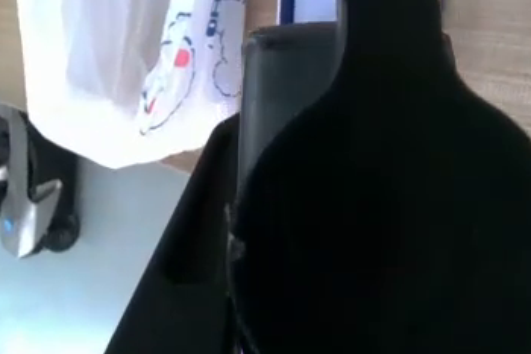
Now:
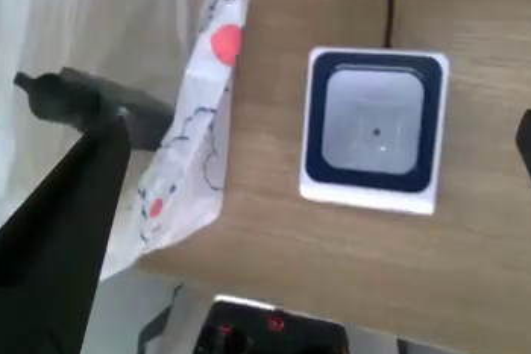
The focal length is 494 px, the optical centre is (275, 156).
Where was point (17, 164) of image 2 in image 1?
[73, 72]
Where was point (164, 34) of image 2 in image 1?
out of view
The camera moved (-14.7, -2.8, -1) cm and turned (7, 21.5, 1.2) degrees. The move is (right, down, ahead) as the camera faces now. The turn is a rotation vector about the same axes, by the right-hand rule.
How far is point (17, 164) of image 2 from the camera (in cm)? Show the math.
In image 1: (73, 72)
Lens distortion: small
With the camera's turn undone = (73, 72) rotated by (-7, -21.5, -1.2) degrees = (-194, 127)
Parallax in x = -194 - 17 = -211 px
Pixels from centre = -194 - 275 = -469 px
Depth = (focal length * move right - pixels from centre * move ahead) / parallax = (494 * (-14.7) - (-469) * (-1)) / (-211) = (-7261.8 - 469) / (-211) = -7730.8 / (-211) = 36.6 cm
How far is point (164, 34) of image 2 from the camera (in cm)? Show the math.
In image 1: out of view, so can't triangulate
Depth ~ 43.6 cm
